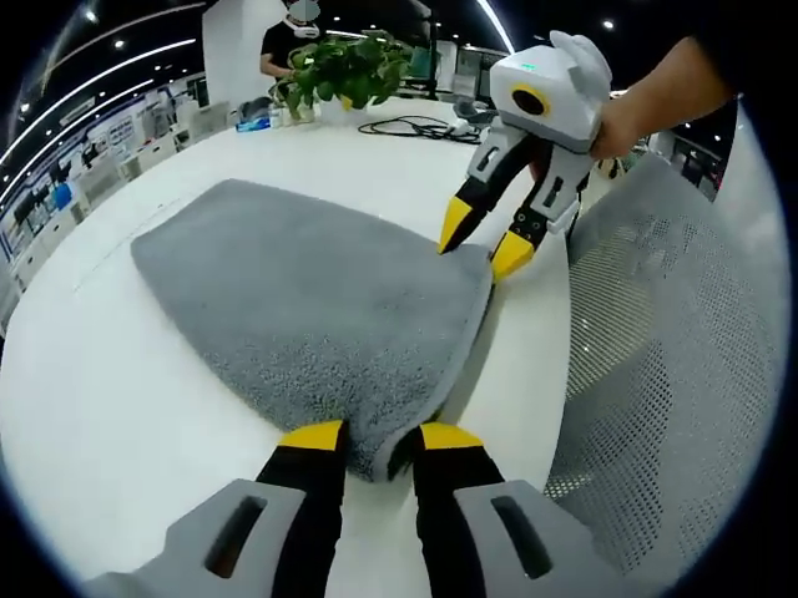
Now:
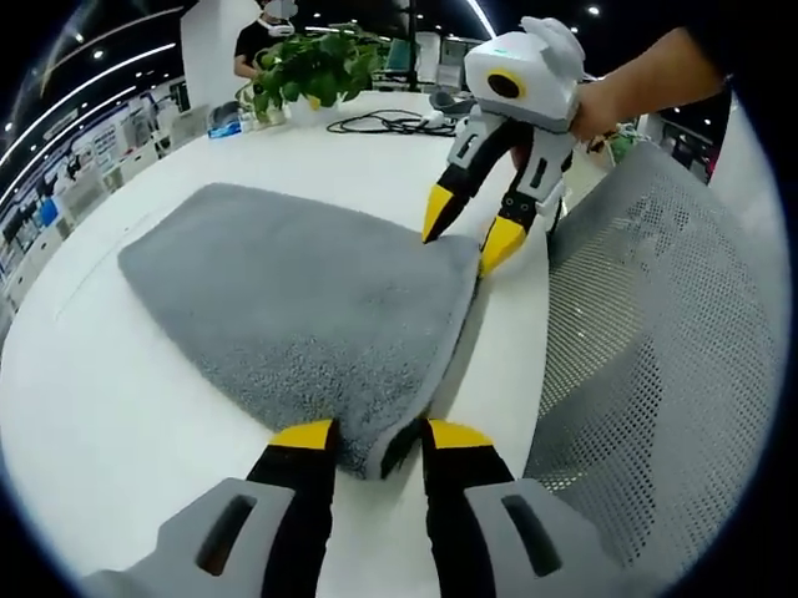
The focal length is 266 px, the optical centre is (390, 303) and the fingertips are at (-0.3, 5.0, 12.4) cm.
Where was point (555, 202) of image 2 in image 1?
[567, 220]
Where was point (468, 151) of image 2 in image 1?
[488, 164]
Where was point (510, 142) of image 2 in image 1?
[529, 157]
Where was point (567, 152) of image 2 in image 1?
[585, 173]
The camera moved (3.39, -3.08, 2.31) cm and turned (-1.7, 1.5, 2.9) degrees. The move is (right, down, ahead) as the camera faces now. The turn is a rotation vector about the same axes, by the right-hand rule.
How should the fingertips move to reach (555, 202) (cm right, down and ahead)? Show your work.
In image 1: (567, 220)
Lens distortion: too large to triangulate
Depth ~ 15.1 cm
Right of the camera ~ 11.7 cm
Down from the camera ~ -7.2 cm
Offset = (right, down, depth) - fingertips = (11.7, -7.2, 15.1) - (-0.3, 5.0, 12.4) = (12.0, -12.2, 2.7) cm
Would closing now pinch that exact spot? no
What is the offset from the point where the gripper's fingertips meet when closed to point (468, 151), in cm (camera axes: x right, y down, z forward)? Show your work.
In image 1: (488, 164)
Lens distortion: too large to triangulate
Depth ~ 18.2 cm
Right of the camera ~ 6.3 cm
Down from the camera ~ -12.3 cm
Offset = (right, down, depth) - fingertips = (6.3, -12.3, 18.2) - (-0.3, 5.0, 12.4) = (6.6, -17.3, 5.8) cm
Would closing now pinch that exact spot? no
